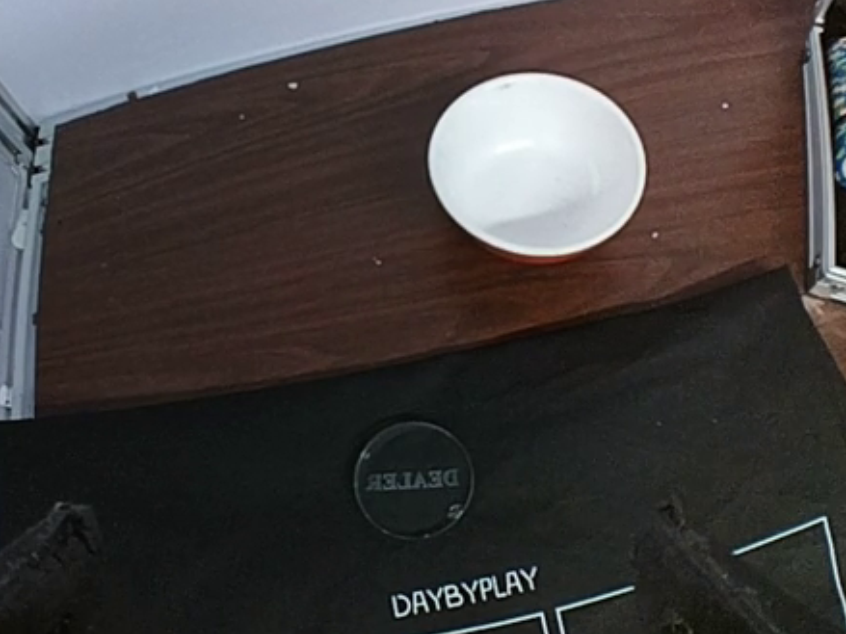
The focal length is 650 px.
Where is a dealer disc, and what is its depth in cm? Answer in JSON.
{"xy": [415, 478], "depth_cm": 30.8}
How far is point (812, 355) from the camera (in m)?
0.288
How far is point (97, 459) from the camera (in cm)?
33.3
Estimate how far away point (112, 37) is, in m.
0.456
